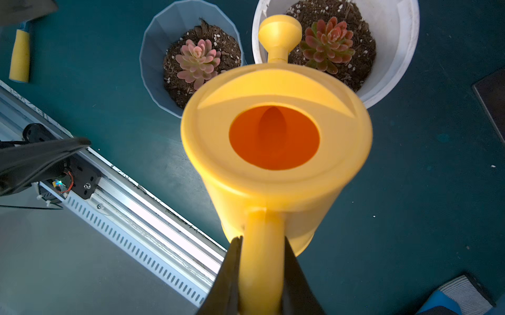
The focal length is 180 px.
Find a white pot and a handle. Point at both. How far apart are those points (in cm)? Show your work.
White pot: at (392, 16), depth: about 19.8 cm
Handle: at (262, 256), depth: about 5.7 cm
Offset across the image: about 22.9 cm
Depth offset = 19.8 - 5.7 = 14.1 cm
Straight-line distance = sqrt(offset across the image^2 + depth offset^2) = sqrt(22.9^2 + 14.1^2) = 26.9 cm
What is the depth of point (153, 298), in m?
0.409
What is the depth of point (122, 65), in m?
0.374
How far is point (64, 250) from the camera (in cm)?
43.0
